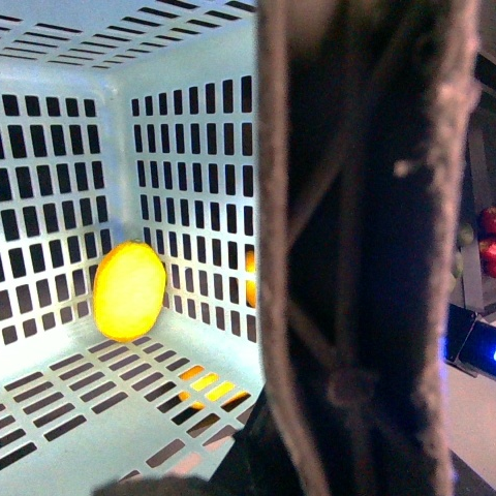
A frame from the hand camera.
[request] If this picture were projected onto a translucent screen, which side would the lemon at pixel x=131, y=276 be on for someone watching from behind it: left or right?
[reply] right
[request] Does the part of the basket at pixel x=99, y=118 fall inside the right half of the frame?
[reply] no
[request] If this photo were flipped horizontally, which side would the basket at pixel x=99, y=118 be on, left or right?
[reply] right
